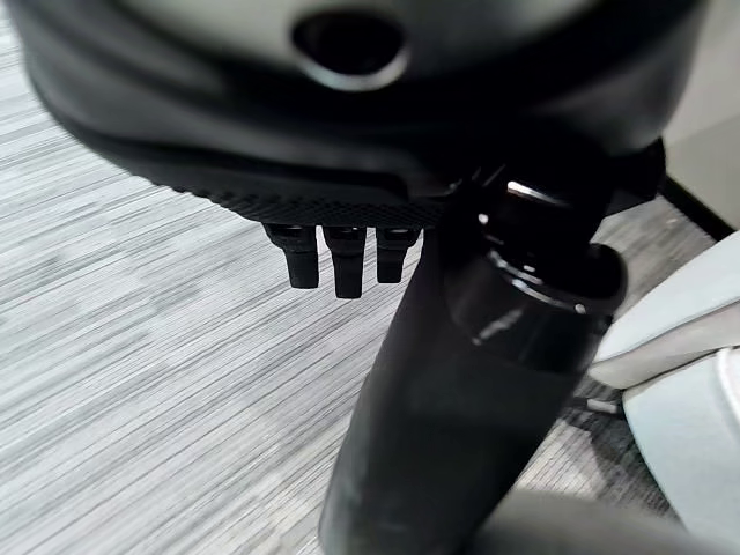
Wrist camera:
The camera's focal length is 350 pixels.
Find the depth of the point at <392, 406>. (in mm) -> 92 mm
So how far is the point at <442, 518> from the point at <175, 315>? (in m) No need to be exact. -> 0.61 m
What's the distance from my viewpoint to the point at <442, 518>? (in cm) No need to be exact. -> 10 cm
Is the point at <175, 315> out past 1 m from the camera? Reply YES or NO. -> NO
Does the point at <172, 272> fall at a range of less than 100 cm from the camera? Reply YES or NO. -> YES
